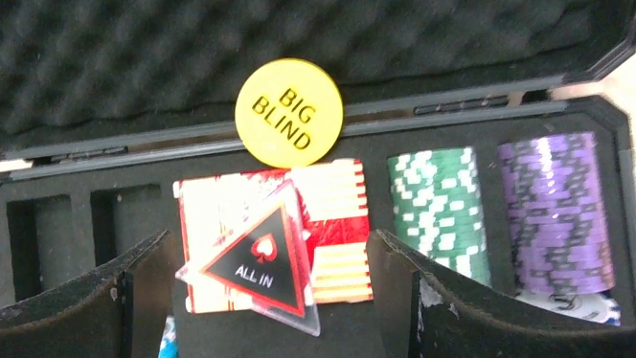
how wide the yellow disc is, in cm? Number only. 5.0
